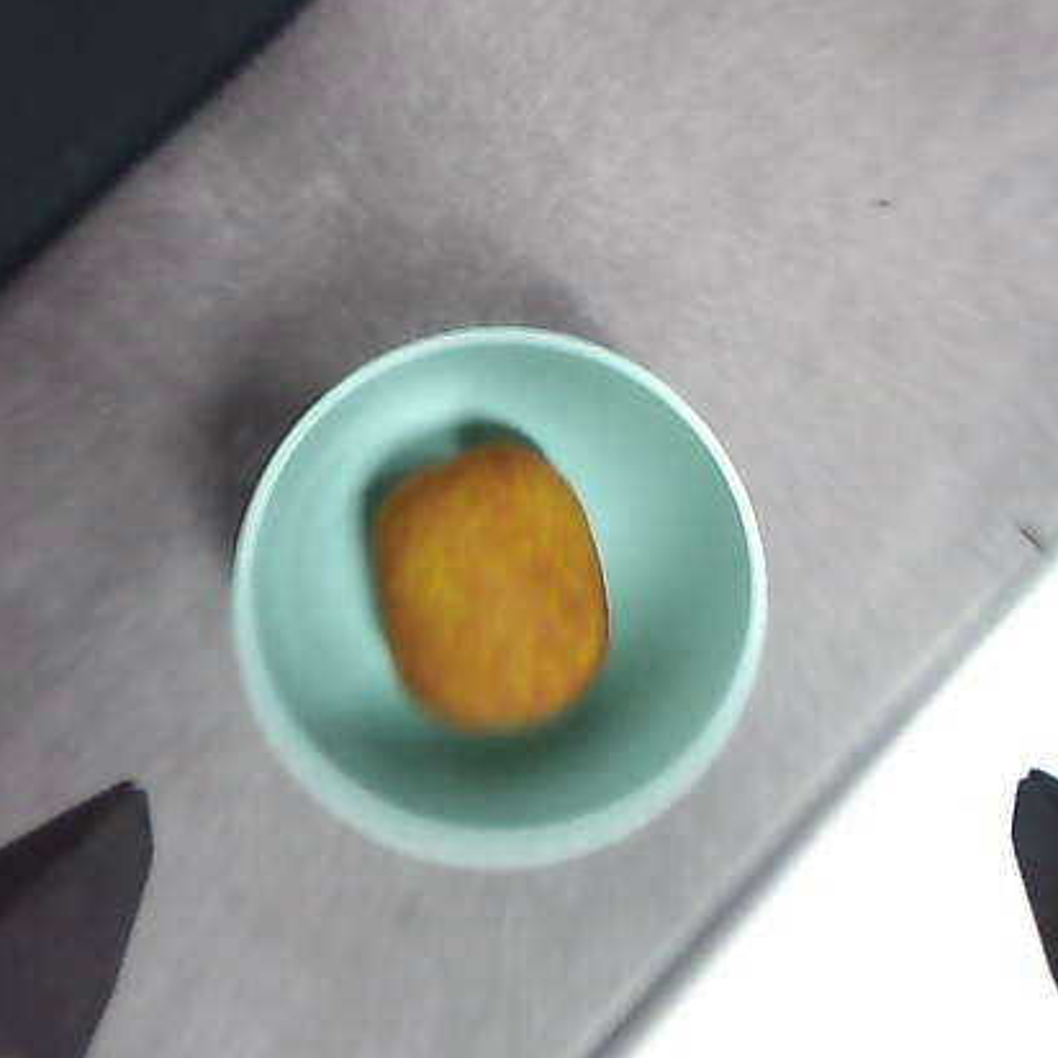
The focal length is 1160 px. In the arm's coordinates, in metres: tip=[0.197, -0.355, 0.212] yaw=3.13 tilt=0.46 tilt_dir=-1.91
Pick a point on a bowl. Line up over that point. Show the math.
Bowl: pixel (299, 681)
Where the gripper would land: (490, 702)
Gap right in the image ≈ -0.045 m
Gap up in the image ≈ 0.006 m
Image right, in the arm's axes = (cos(yaw), sin(yaw)) = (cos(3.13), sin(3.13)) = (-1.000, 0.012)
Image up, in the arm's axes = (-sin(yaw), cos(yaw)) = (-0.012, -1.000)
Move = gap right × image right + gap up × image up = -0.045 × (-1.000, 0.012) + 0.006 × (-0.012, -1.000) = (0.045, -0.007) m
New position = tip + move = (0.197, -0.355) + (0.045, -0.007) = (0.242, -0.362) m
Length of the move = √(0.045² + (-0.007)²) = 0.046 m
Lined up to begin with (within 0.02 m)? 0.046 ≥ 0.02, so no
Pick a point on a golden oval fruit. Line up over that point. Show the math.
Golden oval fruit: pixel (489, 584)
Where the gripper would land: (490, 702)
Gap right in the image ≈ -0.001 m
Gap up in the image ≈ 0.028 m
Image right, in the arm's axes = (cos(yaw), sin(yaw)) = (cos(3.13), sin(3.13)) = (-1.000, 0.012)
Image up, in the arm's axes = (-sin(yaw), cos(yaw)) = (-0.012, -1.000)
Move = gap right × image right + gap up × image up = -0.001 × (-1.000, 0.012) + 0.028 × (-0.012, -1.000) = (0.001, -0.028) m
New position = tip + move = (0.197, -0.355) + (0.001, -0.028) = (0.198, -0.383) m
Length of the move = √(0.001² + (-0.028)²) = 0.028 m
Lined up to begin with (within 0.02 m)? 0.028 ≥ 0.02, so no
